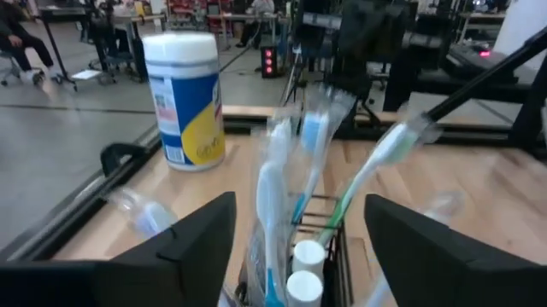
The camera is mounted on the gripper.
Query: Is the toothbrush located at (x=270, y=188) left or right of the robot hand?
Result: left
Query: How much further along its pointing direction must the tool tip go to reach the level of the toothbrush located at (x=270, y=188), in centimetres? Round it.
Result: 3
